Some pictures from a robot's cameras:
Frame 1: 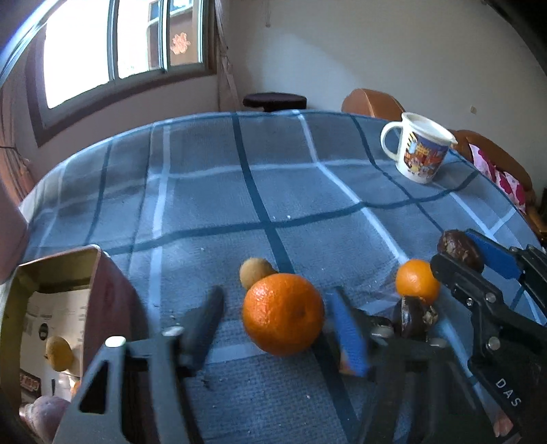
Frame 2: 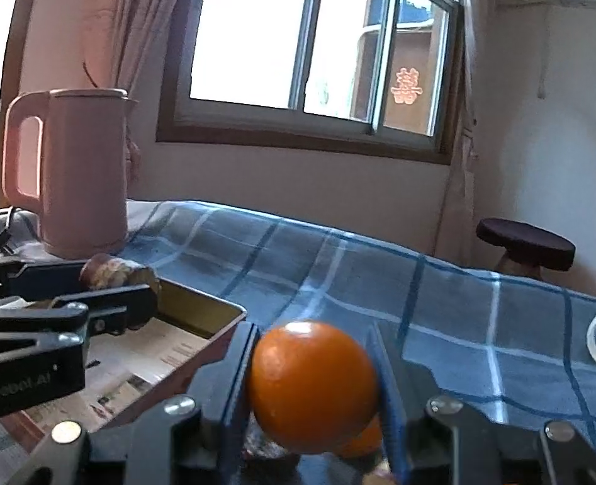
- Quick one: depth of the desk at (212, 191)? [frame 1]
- Approx. 8.7in
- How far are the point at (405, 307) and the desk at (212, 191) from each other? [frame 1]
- Approx. 8.2in
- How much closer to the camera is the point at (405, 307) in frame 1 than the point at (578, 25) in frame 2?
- 63.2in
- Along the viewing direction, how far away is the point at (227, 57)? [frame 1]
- Approx. 61.9in
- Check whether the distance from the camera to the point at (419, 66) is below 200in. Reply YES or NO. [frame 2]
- YES
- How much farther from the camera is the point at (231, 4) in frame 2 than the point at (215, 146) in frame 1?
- 39.8in
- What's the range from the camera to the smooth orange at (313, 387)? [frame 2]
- Approx. 3.3in
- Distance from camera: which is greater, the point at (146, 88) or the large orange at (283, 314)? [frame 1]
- The point at (146, 88)
